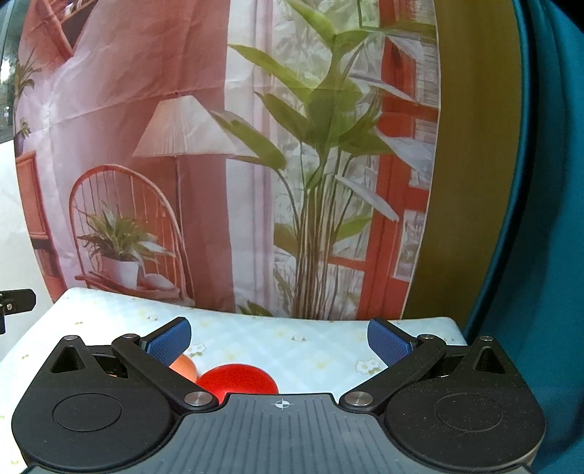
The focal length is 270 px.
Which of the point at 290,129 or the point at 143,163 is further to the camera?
the point at 143,163

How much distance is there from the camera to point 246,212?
1.791 feet

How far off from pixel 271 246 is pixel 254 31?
1.442ft

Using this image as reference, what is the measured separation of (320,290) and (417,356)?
0.519m

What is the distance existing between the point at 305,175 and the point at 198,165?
0.215 m

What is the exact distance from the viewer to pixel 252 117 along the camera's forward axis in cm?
45.7

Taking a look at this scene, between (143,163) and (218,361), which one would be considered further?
(143,163)

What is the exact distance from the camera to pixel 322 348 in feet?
1.577

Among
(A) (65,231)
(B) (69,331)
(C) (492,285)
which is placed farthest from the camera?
(A) (65,231)

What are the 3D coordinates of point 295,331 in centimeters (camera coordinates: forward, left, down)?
(52.8, -2.9, 15.2)

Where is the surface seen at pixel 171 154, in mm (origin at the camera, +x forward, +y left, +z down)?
(510, 227, -210)

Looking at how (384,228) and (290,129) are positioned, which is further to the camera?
(384,228)

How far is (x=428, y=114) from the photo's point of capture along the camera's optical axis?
393 millimetres

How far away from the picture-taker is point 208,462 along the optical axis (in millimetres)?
38

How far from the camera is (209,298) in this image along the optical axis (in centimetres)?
66.8

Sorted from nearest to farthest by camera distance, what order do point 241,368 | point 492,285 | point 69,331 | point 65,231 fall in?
point 241,368 → point 69,331 → point 492,285 → point 65,231

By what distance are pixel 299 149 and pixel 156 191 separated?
12.79 inches

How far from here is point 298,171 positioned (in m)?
0.492

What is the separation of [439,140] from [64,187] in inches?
37.15

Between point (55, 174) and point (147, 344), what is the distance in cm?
83.2

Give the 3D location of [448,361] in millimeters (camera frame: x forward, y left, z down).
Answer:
(76, -58, 37)

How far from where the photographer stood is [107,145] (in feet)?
1.705

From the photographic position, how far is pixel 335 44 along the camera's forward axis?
37.0 centimetres
